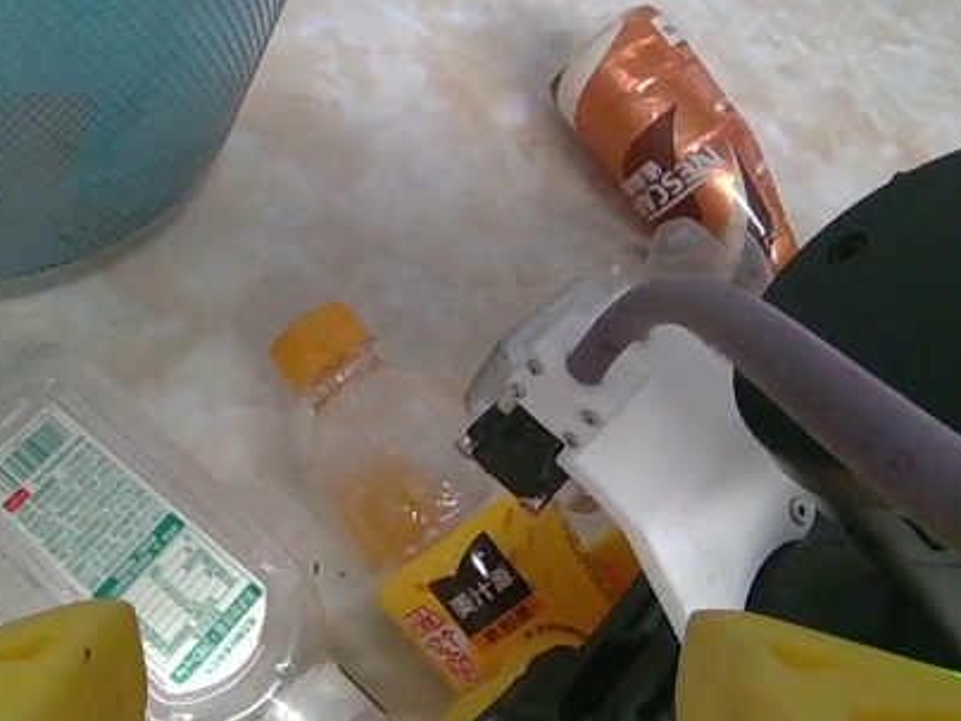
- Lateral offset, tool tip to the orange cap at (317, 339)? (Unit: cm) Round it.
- left by 3 centimeters
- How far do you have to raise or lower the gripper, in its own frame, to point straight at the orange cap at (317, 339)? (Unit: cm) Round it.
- down by 8 centimeters
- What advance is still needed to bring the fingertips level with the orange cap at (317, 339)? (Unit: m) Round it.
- about 0.21 meters
